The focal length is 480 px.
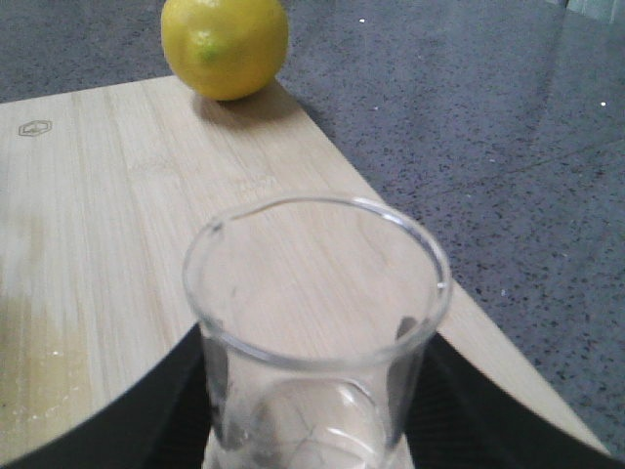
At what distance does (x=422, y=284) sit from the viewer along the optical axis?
9.6 cm

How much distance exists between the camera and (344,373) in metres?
0.066

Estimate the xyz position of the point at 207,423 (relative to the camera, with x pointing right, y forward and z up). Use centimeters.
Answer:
(-2.2, 9.9, -4.1)

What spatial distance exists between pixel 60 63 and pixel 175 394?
368 mm

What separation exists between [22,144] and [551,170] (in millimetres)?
268

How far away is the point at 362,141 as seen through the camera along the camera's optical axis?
27.6 centimetres

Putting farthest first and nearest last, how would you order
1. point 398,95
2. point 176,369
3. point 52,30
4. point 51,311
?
point 52,30, point 398,95, point 51,311, point 176,369

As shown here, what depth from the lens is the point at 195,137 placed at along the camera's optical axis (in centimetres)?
24.2

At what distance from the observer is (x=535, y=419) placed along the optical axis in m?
0.075

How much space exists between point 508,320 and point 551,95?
208mm

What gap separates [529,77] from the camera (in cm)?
34.1

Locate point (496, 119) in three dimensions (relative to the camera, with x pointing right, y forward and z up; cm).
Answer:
(11.1, 29.4, 6.4)

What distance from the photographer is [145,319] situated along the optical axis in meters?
0.156

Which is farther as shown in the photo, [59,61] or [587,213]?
[59,61]

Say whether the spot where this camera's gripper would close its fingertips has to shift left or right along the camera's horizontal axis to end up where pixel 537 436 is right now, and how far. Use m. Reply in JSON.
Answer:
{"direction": "right", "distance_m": 0.031}

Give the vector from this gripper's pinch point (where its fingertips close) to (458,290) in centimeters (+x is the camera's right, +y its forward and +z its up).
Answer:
(4.8, 4.6, 0.9)

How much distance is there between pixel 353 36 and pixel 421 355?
0.362 m

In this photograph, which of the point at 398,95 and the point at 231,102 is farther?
the point at 398,95

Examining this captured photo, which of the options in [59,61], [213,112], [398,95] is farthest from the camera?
[59,61]

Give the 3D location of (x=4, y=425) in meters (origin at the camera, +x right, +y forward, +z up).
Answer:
(-0.083, 0.127, -0.053)

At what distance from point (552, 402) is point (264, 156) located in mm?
155

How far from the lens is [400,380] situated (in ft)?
0.262

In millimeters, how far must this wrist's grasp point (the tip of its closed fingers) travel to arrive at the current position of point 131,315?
73

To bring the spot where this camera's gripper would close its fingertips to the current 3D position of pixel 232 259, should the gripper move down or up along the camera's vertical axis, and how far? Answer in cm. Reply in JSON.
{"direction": "up", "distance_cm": 2.6}

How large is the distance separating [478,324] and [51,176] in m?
0.190

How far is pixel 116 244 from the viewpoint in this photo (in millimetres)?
184

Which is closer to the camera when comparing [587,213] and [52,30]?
[587,213]
